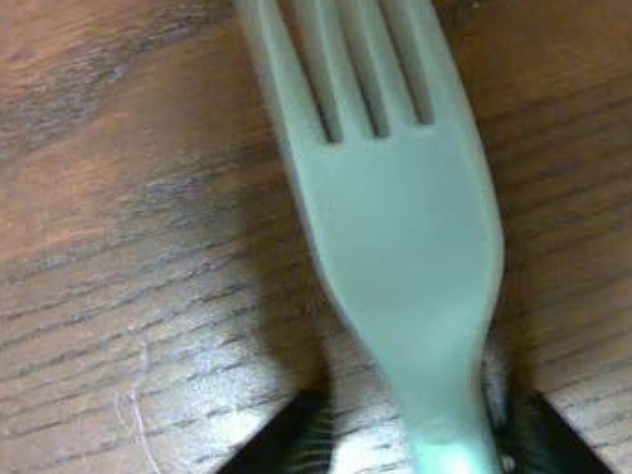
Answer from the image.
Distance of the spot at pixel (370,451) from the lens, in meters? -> 0.098 meters.
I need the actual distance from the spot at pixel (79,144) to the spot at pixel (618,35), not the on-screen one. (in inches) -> 3.0 inches.
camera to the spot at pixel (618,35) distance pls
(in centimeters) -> 7.1 centimeters.
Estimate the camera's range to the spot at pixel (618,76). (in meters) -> 0.072 meters.
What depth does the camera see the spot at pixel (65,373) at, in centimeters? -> 10.3 centimeters.
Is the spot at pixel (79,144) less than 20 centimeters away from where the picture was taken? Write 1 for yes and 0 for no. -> 1
